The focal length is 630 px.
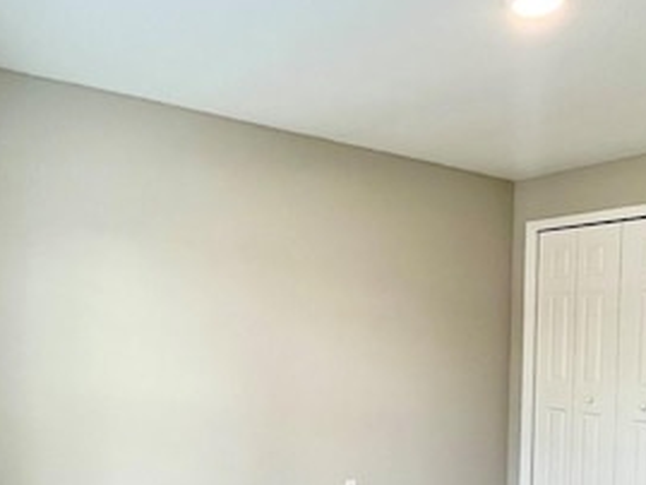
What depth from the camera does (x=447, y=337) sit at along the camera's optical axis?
4000 mm

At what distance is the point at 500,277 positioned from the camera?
4.34m

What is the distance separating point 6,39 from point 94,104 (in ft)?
1.57

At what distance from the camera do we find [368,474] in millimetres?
3529

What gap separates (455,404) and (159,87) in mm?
2555

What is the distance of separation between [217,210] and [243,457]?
48.6 inches

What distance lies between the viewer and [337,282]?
11.6ft

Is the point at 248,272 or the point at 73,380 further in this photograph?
the point at 248,272

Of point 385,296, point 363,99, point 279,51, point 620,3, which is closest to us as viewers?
point 620,3

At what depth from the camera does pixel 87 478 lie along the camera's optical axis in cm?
263

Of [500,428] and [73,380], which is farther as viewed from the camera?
[500,428]

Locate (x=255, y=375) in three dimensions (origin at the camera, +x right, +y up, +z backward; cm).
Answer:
(-34, -70, -317)

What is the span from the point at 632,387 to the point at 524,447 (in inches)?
35.1

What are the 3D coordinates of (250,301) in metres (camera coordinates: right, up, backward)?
(-0.36, -0.32, -3.21)

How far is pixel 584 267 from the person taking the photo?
3.97 meters

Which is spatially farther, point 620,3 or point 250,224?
point 250,224

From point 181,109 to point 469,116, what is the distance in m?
1.36

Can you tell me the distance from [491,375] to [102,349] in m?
2.60

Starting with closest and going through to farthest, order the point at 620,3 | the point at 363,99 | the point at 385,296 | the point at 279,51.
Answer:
the point at 620,3 → the point at 279,51 → the point at 363,99 → the point at 385,296

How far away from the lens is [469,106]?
3060mm

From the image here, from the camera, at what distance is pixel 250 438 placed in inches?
123

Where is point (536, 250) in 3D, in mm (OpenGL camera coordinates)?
(1442, -91, -4292)

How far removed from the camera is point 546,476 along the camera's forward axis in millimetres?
4009
